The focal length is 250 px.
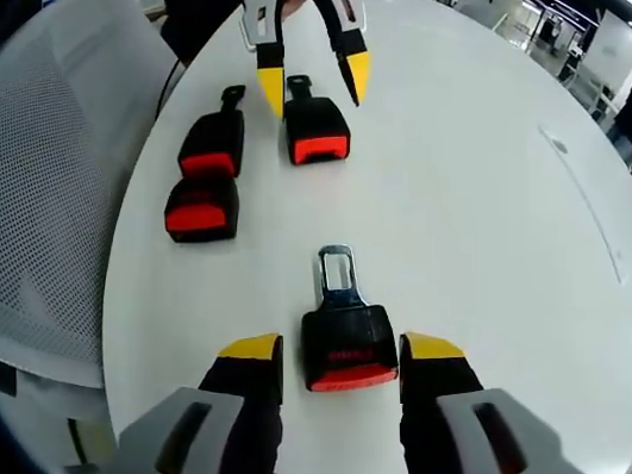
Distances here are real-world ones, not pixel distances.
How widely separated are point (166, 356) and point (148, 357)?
0.02 metres

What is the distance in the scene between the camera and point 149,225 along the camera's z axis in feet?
0.57

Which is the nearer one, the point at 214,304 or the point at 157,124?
the point at 214,304

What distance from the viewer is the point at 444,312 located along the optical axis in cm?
15.0

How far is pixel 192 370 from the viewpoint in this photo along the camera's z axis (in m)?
0.13

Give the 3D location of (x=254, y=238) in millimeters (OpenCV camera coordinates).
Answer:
(-43, 1, 172)

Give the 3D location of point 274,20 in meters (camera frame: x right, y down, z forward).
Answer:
(-0.035, -0.165, 0.138)

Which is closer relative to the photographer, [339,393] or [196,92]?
[339,393]

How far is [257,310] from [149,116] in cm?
29.4

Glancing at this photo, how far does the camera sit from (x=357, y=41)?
0.15 m

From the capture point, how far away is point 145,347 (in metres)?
0.13

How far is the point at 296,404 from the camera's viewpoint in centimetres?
12.2

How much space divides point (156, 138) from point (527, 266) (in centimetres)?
40.0

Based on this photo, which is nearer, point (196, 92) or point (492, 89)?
point (196, 92)

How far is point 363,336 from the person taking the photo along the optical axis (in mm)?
115

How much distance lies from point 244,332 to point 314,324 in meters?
0.05

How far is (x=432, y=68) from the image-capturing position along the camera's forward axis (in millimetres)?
321

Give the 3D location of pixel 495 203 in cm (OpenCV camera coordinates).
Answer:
(17.4, -3.2, 19.8)

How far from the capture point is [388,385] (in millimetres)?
128

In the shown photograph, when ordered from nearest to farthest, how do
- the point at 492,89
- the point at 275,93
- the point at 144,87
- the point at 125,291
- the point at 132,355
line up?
the point at 132,355, the point at 125,291, the point at 275,93, the point at 144,87, the point at 492,89

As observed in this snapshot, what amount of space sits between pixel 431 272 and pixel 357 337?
3.23 inches

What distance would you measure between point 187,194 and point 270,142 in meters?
0.10

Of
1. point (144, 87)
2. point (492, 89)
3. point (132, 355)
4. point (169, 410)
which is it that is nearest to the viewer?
point (169, 410)
